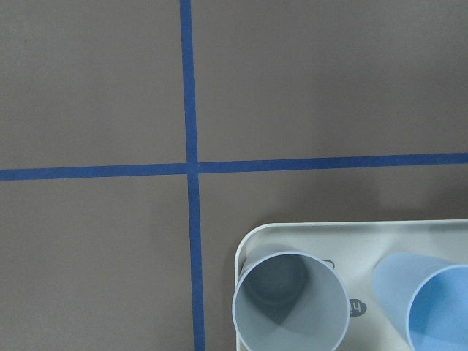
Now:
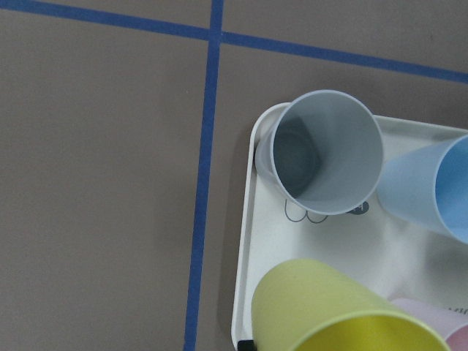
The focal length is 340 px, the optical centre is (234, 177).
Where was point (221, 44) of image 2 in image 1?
[200, 175]
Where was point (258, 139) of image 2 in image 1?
[244, 258]
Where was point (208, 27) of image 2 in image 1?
[185, 161]
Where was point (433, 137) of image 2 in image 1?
[430, 230]
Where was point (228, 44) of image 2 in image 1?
[206, 173]
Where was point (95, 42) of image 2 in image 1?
[88, 193]
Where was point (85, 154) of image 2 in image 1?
[93, 293]
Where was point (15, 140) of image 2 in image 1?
[35, 288]
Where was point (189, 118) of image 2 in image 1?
[177, 247]
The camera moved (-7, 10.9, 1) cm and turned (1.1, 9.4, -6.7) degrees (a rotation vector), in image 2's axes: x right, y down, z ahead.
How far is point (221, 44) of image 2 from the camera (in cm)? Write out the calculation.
Match in image 1: (200, 175)
Lens distortion: small
With the camera's turn undone = (200, 175) rotated by (-1.1, -9.4, 6.7) degrees = (142, 174)
Disparity in y = 174 − 44 = 130 px
Pixels from centre = 174 − 177 = -3 px
Depth = (focal length × move down − pixels from centre × move ahead) ÷ disparity = (340 × 10.9 − (-3) × 1) ÷ 130 = (3706 − (-3)) ÷ 130 = 3709 ÷ 130 = 28.5 cm
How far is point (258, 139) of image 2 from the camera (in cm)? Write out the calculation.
Match in image 1: (244, 258)
Lens distortion: small
With the camera's turn undone = (244, 258) rotated by (-1.1, -9.4, 6.7) degrees = (178, 263)
Disparity in y = 263 − 139 = 124 px
Pixels from centre = 263 − 177 = 86 px
Depth = (focal length × move down − pixels from centre × move ahead) ÷ disparity = (340 × 10.9 − 86 × 1) ÷ 124 = (3706 − 86) ÷ 124 = 3620 ÷ 124 = 29.2 cm
